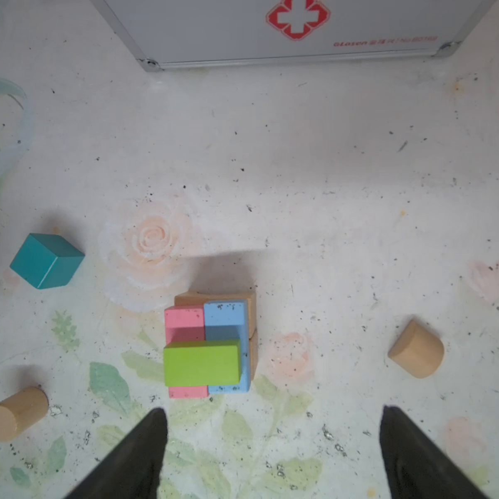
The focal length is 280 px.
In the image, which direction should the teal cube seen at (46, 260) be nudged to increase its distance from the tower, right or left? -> Left
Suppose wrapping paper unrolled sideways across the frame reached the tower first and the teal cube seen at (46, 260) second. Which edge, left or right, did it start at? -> Right
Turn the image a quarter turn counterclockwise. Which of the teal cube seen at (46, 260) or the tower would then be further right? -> The tower
